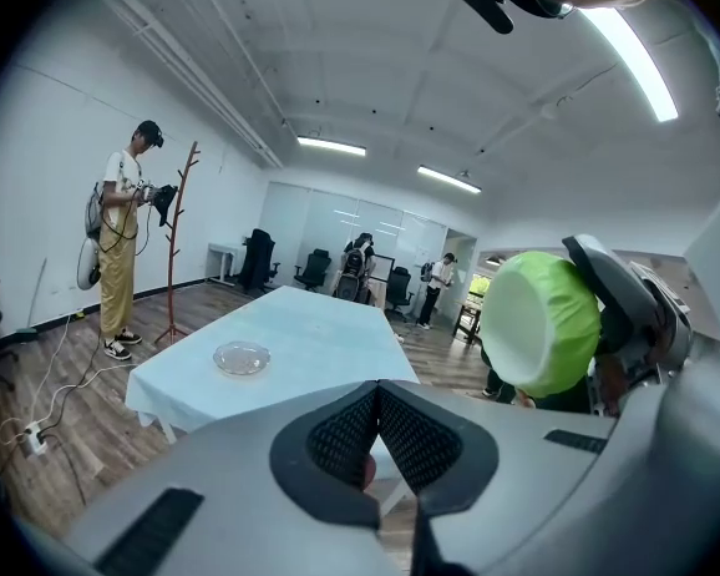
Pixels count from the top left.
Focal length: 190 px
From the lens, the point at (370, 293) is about 3.50 m away.
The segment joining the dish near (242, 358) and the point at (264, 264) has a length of 2.80 m.
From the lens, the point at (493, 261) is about 3.96 m away.
